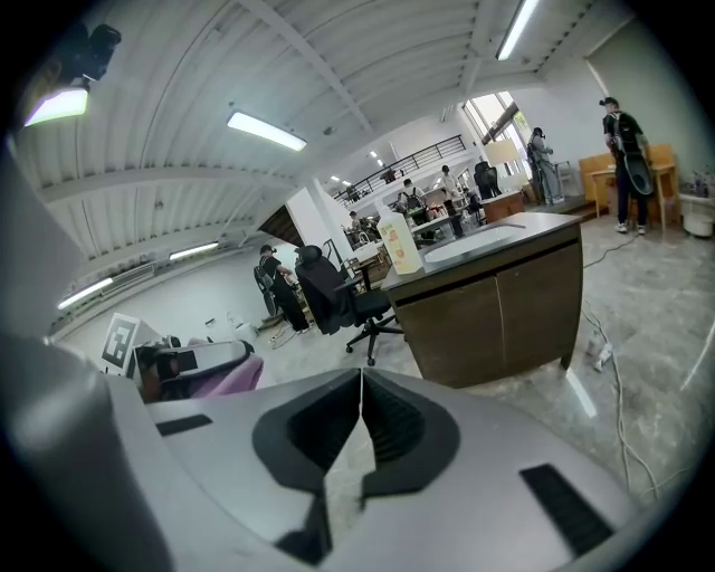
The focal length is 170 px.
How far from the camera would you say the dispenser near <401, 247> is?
0.60 meters
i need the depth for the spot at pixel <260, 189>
2.99 meters
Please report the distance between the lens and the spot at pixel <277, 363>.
2.28 meters
